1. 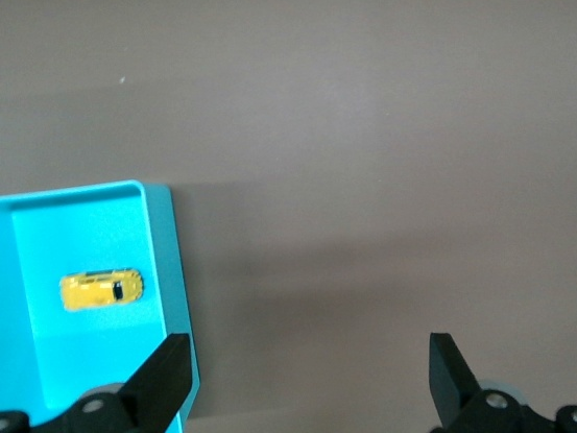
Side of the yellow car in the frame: left.
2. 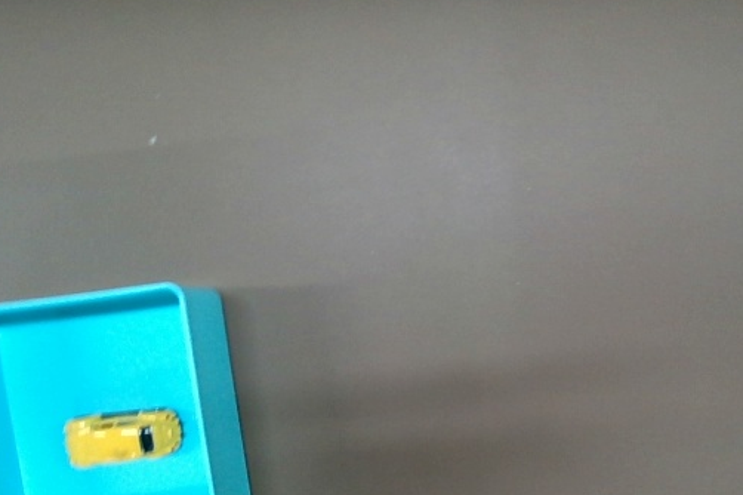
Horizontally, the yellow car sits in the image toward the left.
